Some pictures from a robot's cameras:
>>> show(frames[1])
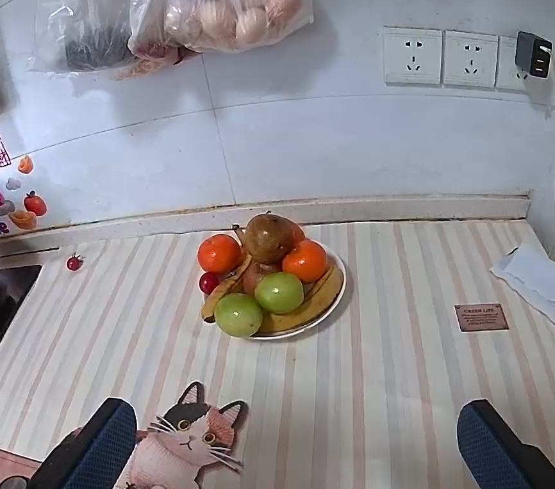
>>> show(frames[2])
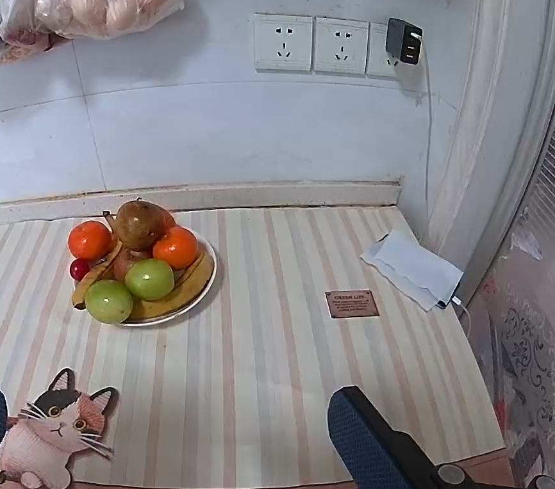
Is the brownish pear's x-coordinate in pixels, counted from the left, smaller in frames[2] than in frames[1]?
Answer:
Yes
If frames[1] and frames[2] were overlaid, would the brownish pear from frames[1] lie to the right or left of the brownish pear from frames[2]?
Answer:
Right
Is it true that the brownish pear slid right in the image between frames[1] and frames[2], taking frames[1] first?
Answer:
No
